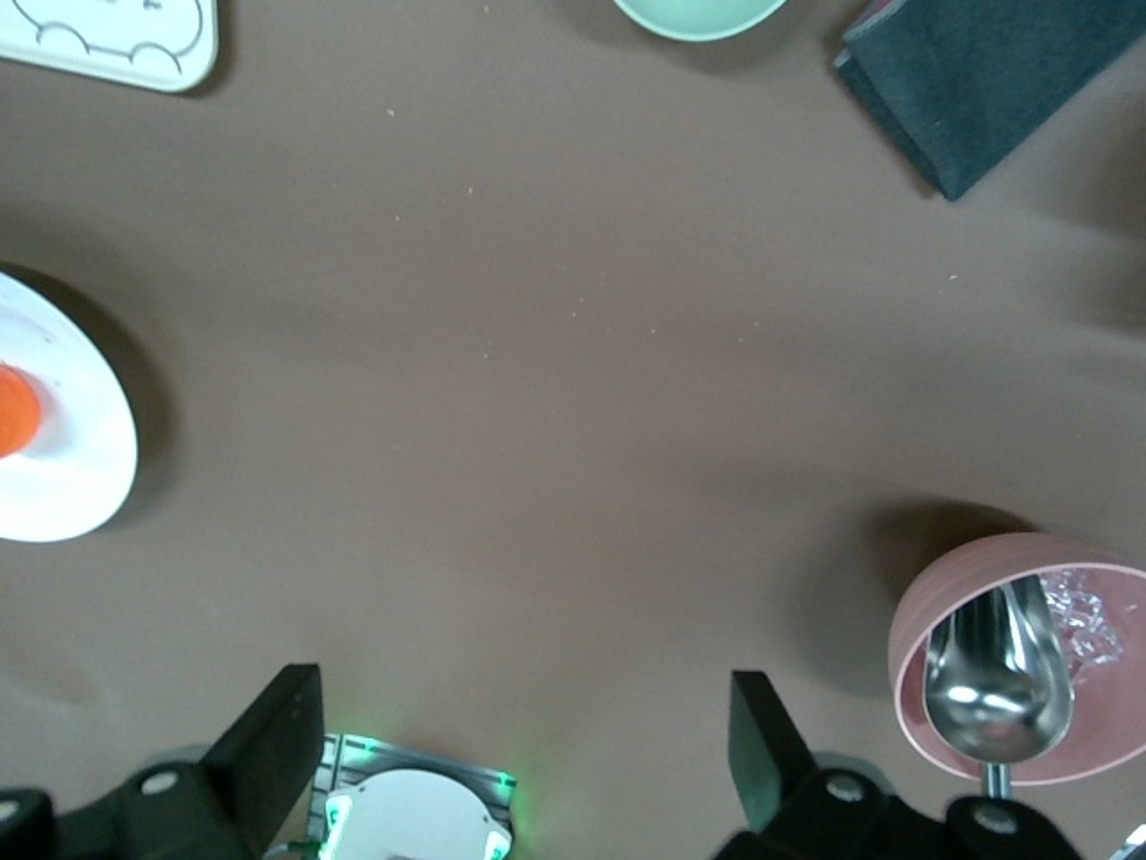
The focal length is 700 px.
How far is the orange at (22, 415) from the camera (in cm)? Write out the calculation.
Physical size ≈ 5.6 cm
Opposite edges: (22, 373), (22, 448)
Size in the image = 448 − 373 = 75 px
Depth = focal length × physical size / size in the image = 700 × 5.6 / 75 = 52.3 cm
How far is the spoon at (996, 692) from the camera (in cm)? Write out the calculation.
Physical size ≈ 9.9 cm
Opposite edges: (929, 713), (1067, 670)
Size in the image = √((1067 − 929)² + (713 − 670)²) = 145 px
Depth = focal length × physical size / size in the image = 700 × 9.9 / 145 = 47.8 cm
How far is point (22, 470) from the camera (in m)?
0.542
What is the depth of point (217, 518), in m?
0.566
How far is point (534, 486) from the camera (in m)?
0.533
